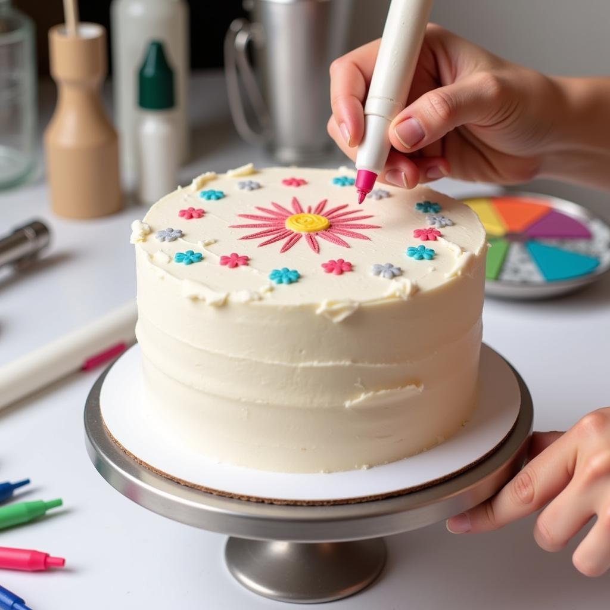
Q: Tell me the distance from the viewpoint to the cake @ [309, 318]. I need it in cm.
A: Around 61.4 cm.
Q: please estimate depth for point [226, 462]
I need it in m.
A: 0.642 m.
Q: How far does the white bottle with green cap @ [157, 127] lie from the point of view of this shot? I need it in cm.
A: The camera is 98.0 cm from the white bottle with green cap @ [157, 127].
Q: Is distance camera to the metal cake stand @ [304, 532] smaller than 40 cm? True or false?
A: False.
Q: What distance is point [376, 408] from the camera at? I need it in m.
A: I'd say 0.632 m.
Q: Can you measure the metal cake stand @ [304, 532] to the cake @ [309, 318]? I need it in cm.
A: About 9.4 cm.
